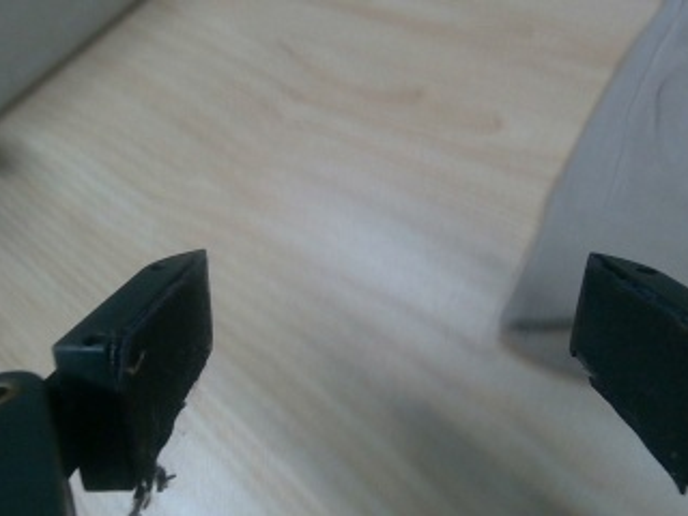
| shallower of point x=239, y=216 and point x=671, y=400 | Point x=671, y=400 |
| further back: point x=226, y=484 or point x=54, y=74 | Point x=54, y=74 |
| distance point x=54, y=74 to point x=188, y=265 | 28.4 cm |
